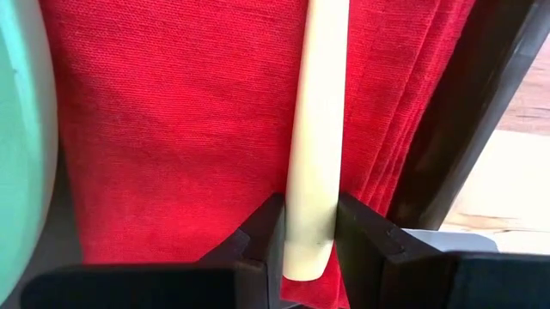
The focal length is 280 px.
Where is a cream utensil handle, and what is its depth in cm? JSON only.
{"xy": [315, 149], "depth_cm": 8.8}
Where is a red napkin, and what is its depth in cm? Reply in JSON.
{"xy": [178, 69], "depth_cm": 8.6}
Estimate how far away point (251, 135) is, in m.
0.098
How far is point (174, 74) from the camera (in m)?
0.087
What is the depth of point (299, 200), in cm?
9.3
